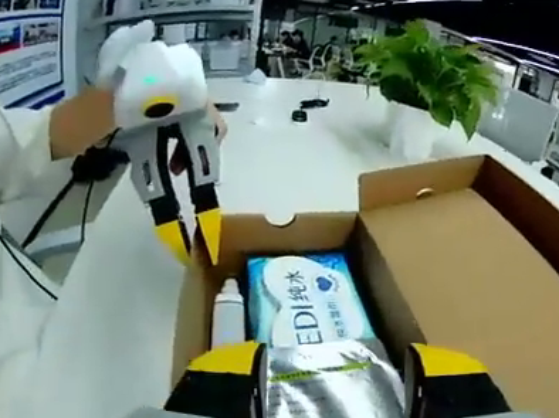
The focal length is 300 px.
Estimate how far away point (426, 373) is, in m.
0.08
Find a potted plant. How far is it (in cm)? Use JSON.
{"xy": [436, 85], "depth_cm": 59.6}
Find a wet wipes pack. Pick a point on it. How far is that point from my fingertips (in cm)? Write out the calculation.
Where the fingertips would meet: pixel (349, 335), depth ~ 12.8 cm
Wet wipes pack: pixel (304, 298), depth ~ 23.1 cm
Ahead = object depth - fingertip depth = 23.1 - 12.8 = 10.3 cm
Right of the fingertips ~ -2.8 cm
Down from the fingertips ~ 1.2 cm
Distance = sqrt(ahead**2 + right**2 + down**2) = sqrt(10.3**2 + (-2.8)**2 + 1.2**2) = 10.7 cm
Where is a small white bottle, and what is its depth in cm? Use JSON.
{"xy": [227, 326], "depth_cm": 23.0}
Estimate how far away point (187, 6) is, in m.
1.66
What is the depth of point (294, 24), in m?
4.71
